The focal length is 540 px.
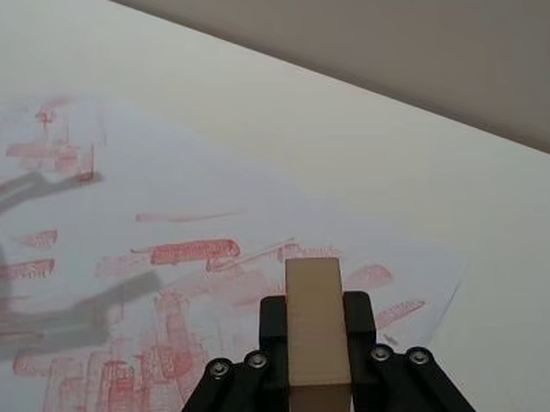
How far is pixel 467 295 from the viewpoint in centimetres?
26.2

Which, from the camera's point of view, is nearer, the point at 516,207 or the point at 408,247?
the point at 408,247

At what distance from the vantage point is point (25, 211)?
0.284 metres

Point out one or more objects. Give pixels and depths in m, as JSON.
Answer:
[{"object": "stamp", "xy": [319, 321], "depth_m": 0.160}, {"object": "paper", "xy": [138, 281], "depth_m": 0.254}]

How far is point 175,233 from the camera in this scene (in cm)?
27.9

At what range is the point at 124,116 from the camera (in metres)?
0.353

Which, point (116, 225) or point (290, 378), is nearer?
point (290, 378)

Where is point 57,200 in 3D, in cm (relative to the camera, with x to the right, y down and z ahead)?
(-11.5, -0.3, 29.2)

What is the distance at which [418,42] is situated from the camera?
0.352 m

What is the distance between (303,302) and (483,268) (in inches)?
5.72

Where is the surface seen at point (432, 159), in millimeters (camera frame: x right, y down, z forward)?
(98, -29, 335)

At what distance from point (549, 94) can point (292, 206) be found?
6.91 inches

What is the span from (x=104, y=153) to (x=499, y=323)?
0.234 meters

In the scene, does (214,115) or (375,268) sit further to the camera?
(214,115)

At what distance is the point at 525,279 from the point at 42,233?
0.242 metres

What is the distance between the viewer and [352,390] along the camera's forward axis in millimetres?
149

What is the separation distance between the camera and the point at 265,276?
26.1 centimetres

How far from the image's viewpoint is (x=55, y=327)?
0.768 feet
